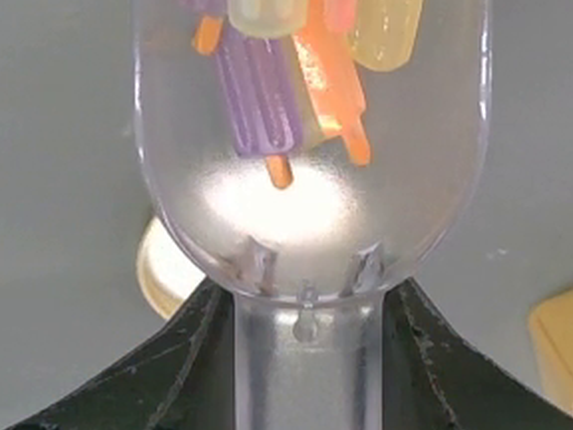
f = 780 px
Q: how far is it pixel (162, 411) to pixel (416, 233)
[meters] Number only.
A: 0.06
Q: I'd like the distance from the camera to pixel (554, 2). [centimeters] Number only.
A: 25
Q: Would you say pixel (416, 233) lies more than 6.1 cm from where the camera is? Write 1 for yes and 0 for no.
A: 1
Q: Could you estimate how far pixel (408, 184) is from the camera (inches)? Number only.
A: 5
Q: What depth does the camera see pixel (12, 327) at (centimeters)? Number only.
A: 30
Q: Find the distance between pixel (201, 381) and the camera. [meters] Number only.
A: 0.09
